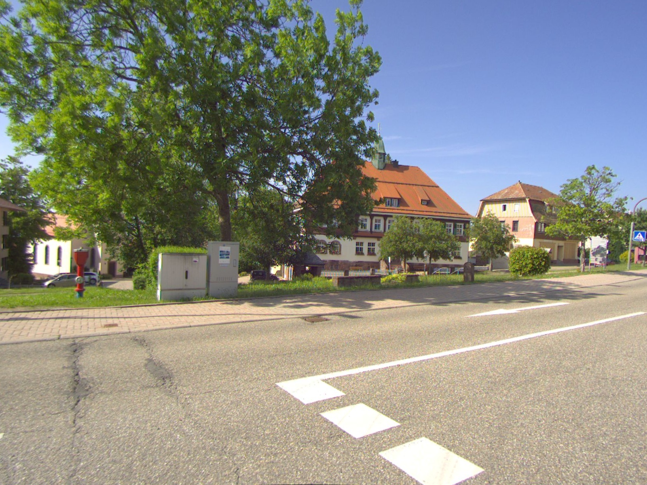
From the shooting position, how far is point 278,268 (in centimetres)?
7708

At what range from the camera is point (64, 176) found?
10.1m

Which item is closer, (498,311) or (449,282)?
(498,311)

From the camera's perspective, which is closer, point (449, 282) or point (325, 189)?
point (325, 189)

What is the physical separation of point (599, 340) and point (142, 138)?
10.1m

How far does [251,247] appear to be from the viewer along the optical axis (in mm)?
44760

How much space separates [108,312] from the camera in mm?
7425

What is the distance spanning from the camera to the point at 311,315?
842 cm

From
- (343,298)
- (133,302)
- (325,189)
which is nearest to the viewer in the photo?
(133,302)

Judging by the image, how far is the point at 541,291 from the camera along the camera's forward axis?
43.8 ft

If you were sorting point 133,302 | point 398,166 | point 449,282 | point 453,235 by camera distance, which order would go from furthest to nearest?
point 398,166 → point 453,235 → point 449,282 → point 133,302

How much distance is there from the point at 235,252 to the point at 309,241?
15.8 feet

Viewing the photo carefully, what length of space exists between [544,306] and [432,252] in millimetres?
47658

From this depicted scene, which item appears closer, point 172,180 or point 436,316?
point 436,316

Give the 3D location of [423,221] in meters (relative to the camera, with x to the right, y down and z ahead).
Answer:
(13.11, -2.61, 52.97)

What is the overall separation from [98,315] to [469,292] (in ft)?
33.1

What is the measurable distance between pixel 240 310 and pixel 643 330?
754 centimetres

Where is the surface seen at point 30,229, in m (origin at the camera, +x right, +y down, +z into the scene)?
(-47.48, -1.99, 63.09)

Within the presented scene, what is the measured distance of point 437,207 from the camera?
63.6 m

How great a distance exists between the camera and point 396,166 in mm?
68033

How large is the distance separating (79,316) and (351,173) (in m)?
8.87

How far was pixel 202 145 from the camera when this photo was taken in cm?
1013

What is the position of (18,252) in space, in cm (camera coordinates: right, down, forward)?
(-5180, 170, 6609)
